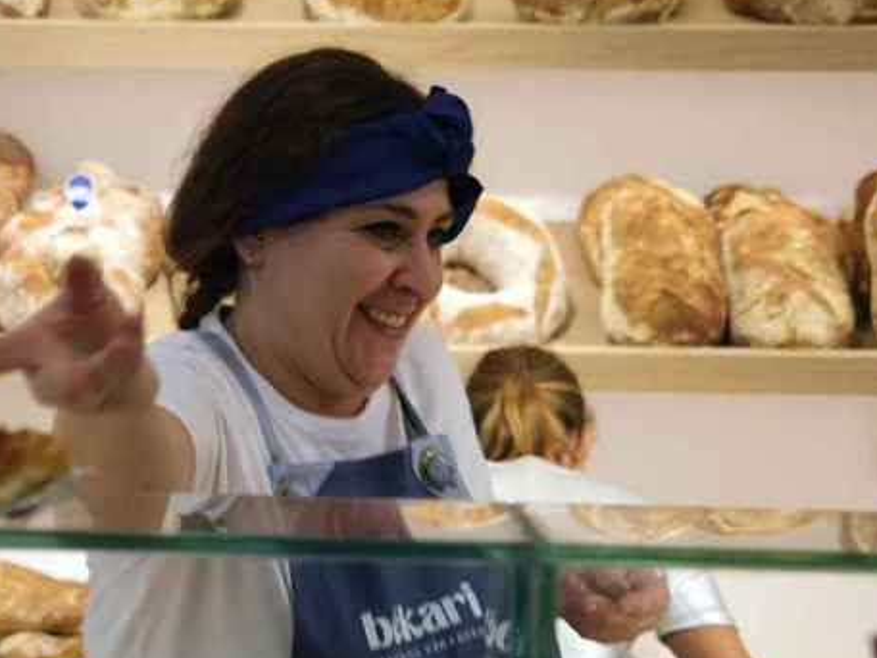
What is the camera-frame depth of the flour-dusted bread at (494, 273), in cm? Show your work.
Edges: (490, 196), (490, 349)
Real size parallel to the image plane ≈ 24.9 cm
Size in pixels = 349 - 196 = 153 px
Focal length ≈ 2160 px
Depth = focal length × real size / size in pixels = 2160 × 24.9 / 153 = 351.5 cm
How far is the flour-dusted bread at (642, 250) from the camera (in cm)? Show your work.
Edges: (650, 176), (650, 346)
Real size parallel to the image plane ≈ 27.1 cm
Size in pixels = 346 - 176 = 170 px
Depth = focal length × real size / size in pixels = 2160 × 27.1 / 170 = 344.3 cm
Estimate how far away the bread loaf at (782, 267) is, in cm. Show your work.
Edges: (776, 189), (776, 349)
Real size parallel to the image plane ≈ 25.3 cm
Size in pixels = 349 - 189 = 160 px
Depth = focal length × real size / size in pixels = 2160 × 25.3 / 160 = 341.6 cm
